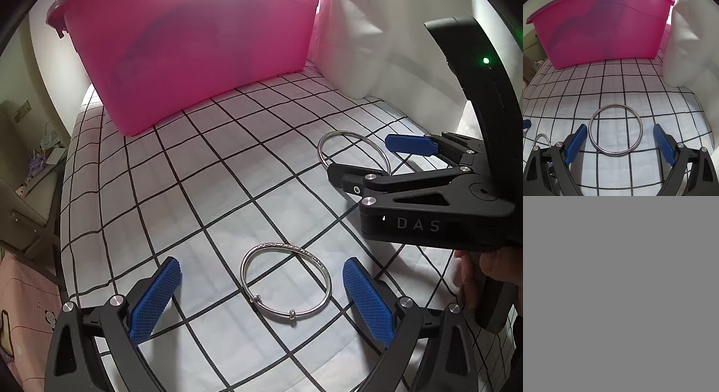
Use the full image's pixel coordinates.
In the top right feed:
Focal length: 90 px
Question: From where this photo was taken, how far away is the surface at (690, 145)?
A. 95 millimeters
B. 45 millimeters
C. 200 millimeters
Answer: A

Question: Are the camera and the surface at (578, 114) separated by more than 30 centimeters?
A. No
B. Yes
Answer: A

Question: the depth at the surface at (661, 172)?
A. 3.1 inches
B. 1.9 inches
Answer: A

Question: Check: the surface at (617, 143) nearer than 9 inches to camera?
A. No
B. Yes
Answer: B

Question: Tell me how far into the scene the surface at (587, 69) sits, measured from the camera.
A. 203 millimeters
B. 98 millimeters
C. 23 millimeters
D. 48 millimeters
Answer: A

